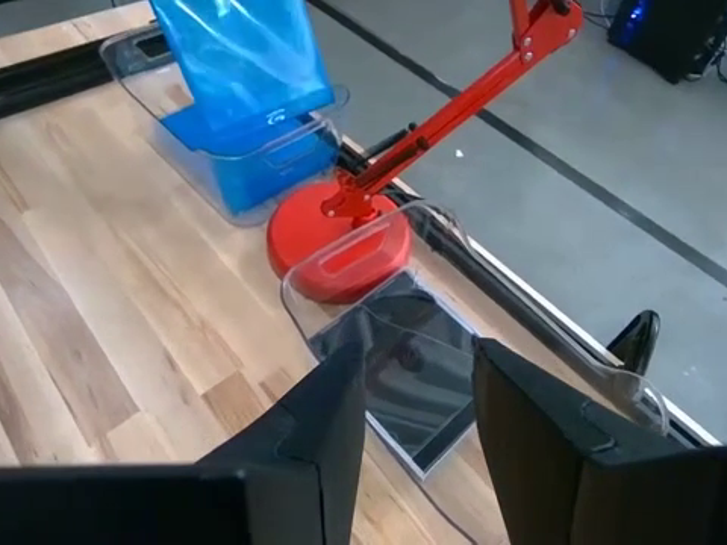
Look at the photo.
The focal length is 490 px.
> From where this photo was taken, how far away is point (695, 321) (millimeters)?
1531
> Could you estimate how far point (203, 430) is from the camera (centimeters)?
40.2
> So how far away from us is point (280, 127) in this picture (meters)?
0.528
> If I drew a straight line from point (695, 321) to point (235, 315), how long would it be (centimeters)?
159.5
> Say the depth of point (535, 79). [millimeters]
2349
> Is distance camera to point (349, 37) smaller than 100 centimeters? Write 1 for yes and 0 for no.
0
